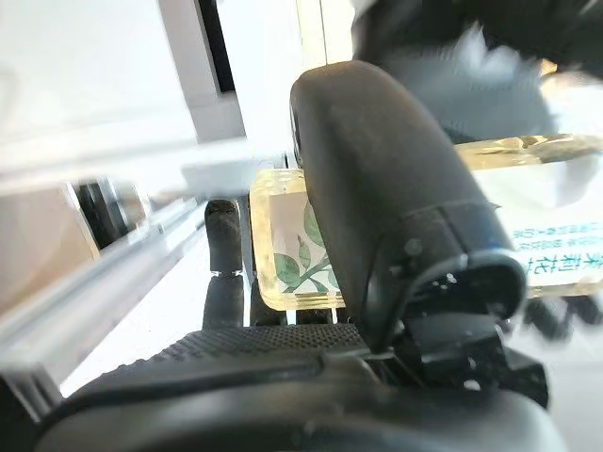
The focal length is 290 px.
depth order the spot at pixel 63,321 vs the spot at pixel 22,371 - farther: spot at pixel 63,321
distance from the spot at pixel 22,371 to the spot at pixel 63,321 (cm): 5.1
